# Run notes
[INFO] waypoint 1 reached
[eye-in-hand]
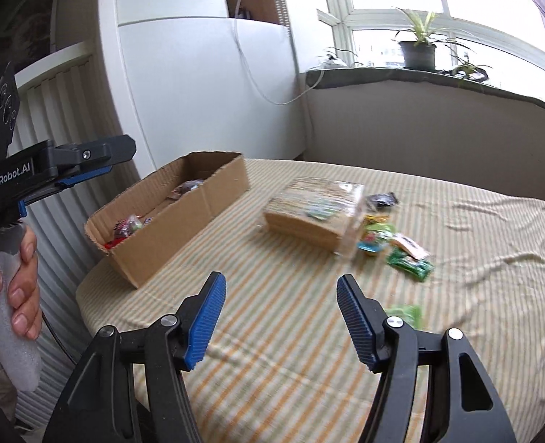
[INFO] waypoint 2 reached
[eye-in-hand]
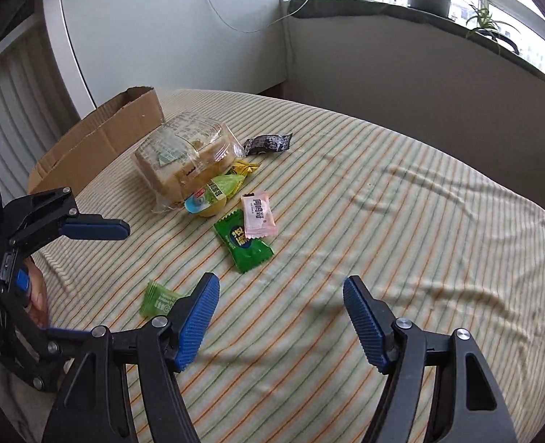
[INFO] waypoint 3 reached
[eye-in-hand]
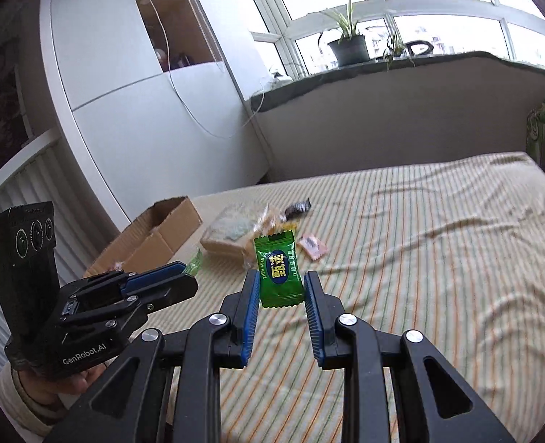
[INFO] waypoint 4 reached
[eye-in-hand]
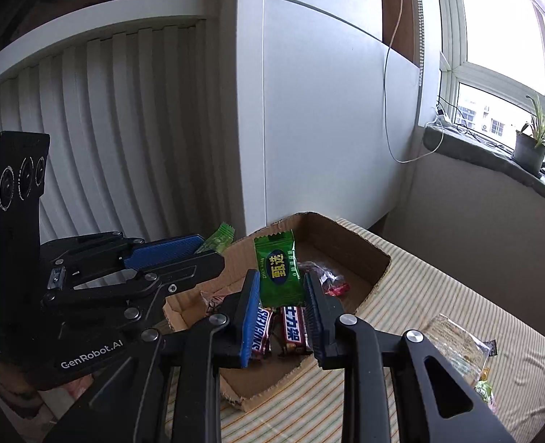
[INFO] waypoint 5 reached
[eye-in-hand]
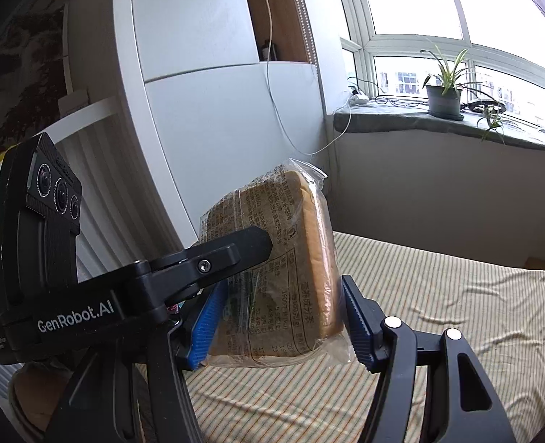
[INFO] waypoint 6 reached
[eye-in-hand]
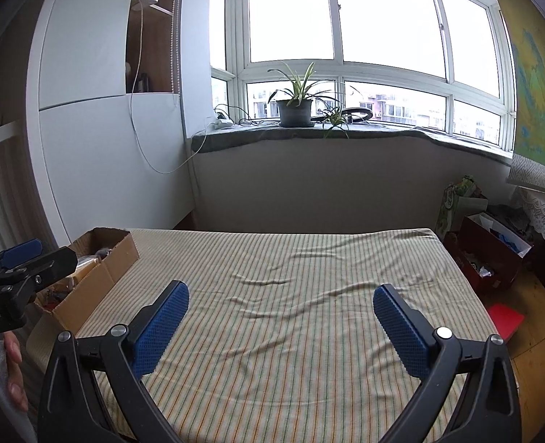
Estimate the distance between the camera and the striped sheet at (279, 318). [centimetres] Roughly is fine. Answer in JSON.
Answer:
{"estimate_cm": 28}
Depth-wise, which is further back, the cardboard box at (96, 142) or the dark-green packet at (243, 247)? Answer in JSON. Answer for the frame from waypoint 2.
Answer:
{"estimate": "cardboard box"}
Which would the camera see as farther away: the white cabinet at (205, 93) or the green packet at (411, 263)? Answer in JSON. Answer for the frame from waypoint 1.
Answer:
{"estimate": "white cabinet"}
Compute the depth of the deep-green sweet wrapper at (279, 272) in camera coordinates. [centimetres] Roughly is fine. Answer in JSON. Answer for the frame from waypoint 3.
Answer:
{"estimate_cm": 12}
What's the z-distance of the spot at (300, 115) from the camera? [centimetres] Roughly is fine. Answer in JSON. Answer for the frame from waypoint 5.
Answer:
{"estimate_cm": 63}
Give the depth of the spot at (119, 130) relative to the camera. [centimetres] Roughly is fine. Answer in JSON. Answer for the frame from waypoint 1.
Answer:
{"estimate_cm": 31}
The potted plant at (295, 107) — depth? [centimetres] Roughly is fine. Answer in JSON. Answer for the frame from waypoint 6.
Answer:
{"estimate_cm": 78}
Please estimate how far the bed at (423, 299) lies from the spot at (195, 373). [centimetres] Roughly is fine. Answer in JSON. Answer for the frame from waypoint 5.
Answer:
{"estimate_cm": 36}
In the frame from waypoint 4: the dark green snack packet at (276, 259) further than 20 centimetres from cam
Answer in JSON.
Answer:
{"estimate": false}
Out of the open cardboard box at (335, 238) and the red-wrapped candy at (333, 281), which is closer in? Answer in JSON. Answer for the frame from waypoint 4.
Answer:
{"estimate": "red-wrapped candy"}
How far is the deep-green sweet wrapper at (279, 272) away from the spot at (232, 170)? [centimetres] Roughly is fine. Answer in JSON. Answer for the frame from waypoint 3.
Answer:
{"estimate_cm": 70}
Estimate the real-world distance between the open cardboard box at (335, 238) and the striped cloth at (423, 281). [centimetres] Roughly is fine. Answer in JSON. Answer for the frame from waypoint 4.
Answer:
{"estimate_cm": 17}
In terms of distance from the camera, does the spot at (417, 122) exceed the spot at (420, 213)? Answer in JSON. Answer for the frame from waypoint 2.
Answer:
{"estimate": true}
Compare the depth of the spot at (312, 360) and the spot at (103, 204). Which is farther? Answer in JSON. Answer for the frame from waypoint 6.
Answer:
{"estimate": "spot at (103, 204)"}
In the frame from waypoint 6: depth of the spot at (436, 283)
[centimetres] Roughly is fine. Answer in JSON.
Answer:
{"estimate_cm": 29}
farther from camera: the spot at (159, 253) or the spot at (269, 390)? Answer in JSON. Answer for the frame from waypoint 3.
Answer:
{"estimate": "spot at (159, 253)"}
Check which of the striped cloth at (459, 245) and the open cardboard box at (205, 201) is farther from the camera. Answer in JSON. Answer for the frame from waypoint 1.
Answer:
{"estimate": "open cardboard box"}
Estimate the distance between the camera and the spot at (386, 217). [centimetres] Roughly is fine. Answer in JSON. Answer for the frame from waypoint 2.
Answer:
{"estimate_cm": 15}
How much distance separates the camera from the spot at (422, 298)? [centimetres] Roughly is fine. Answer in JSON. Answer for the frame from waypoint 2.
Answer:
{"estimate_cm": 11}
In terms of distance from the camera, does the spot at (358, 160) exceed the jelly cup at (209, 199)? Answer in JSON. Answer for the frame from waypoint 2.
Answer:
{"estimate": true}
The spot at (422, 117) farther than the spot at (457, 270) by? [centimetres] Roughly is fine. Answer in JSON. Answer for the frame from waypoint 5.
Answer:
{"estimate_cm": 24}
